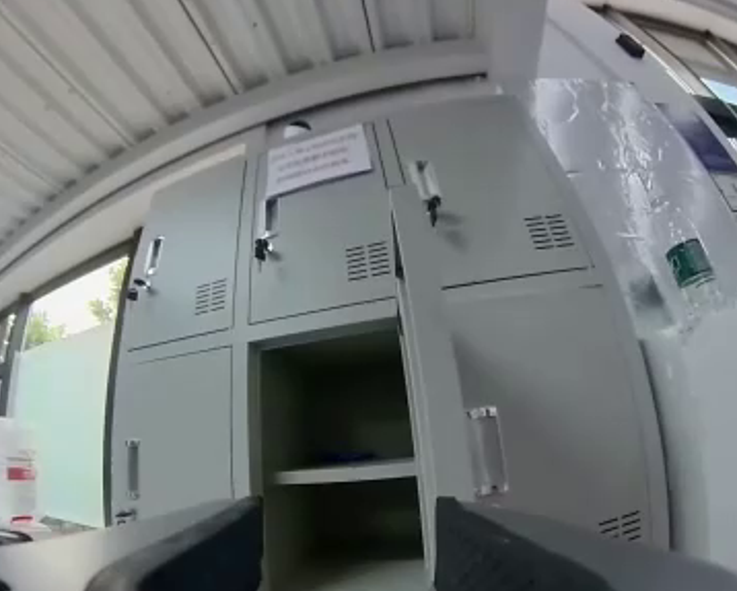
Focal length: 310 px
Locate a door with one point.
Answer:
439,412
Pick the nearer of point 532,456 and point 550,108.
Answer:
Point 532,456
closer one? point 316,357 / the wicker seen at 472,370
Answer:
No wicker in this image
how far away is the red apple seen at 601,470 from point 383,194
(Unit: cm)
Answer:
Not in frame
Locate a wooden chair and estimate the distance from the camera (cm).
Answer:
Not in this picture
